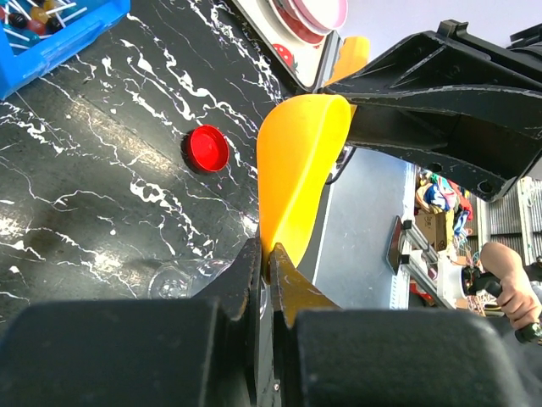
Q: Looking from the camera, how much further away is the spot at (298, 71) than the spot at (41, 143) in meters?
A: 0.346 meters
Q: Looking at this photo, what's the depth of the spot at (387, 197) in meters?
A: 0.920 meters
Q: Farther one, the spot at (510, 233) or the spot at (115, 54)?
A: the spot at (510, 233)
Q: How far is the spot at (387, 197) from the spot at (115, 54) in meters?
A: 0.754 meters
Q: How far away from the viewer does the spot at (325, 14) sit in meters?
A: 0.633 meters
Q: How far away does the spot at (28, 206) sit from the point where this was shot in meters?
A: 0.298 meters
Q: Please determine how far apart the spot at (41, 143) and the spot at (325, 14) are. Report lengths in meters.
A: 0.551 meters
